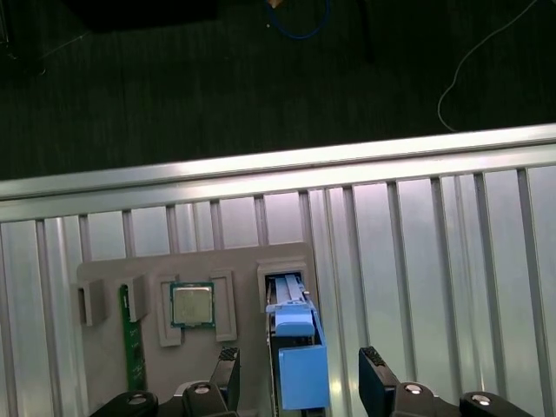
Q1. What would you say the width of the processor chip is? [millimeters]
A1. Looks like 35 mm.

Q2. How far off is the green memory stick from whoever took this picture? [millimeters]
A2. About 280 mm from the camera.

